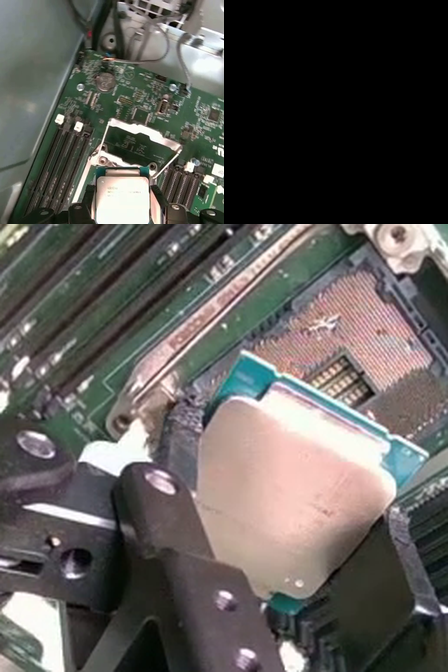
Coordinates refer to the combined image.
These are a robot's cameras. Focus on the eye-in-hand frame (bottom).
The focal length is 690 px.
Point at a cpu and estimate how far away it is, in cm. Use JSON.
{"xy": [292, 476], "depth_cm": 14.3}
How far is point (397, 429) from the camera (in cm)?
18.1
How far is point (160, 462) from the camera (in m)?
0.13
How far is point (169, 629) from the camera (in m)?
0.08
